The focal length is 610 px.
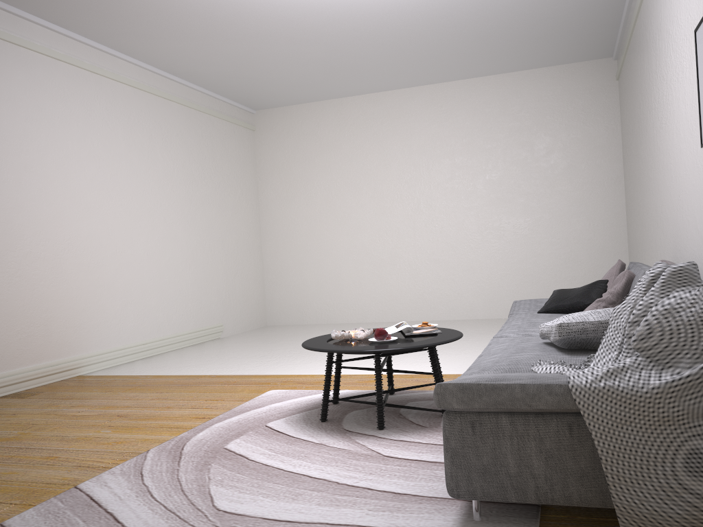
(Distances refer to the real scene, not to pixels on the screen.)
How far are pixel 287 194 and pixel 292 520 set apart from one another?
282 inches

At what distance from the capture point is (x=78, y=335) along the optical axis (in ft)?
18.4

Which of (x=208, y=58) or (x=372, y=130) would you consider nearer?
(x=208, y=58)

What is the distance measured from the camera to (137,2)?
5.16 m

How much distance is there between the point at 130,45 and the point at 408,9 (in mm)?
2815

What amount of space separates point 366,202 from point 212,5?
3787 millimetres

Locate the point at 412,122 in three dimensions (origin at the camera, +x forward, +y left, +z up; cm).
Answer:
(836, -50, 195)

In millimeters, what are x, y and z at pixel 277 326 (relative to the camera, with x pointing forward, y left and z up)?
(8933, 1441, -913)

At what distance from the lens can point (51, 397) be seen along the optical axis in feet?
15.3

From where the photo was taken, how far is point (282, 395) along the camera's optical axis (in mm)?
4150

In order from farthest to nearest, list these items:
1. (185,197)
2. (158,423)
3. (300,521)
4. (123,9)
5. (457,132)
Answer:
(457,132) → (185,197) → (123,9) → (158,423) → (300,521)

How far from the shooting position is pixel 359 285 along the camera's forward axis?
28.4ft

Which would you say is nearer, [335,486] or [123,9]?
[335,486]

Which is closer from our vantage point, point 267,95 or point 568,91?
point 568,91

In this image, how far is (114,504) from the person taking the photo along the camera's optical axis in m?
2.39

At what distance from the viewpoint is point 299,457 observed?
2817mm

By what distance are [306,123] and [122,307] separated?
3.95 m

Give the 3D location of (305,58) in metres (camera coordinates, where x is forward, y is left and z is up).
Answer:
(6.87, 0.80, 2.32)

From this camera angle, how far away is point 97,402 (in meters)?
4.37

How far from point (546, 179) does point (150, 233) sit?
4875 mm

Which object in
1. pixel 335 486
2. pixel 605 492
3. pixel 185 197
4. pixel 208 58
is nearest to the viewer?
pixel 605 492

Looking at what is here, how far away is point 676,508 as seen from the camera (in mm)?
1687

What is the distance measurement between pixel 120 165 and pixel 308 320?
11.9ft
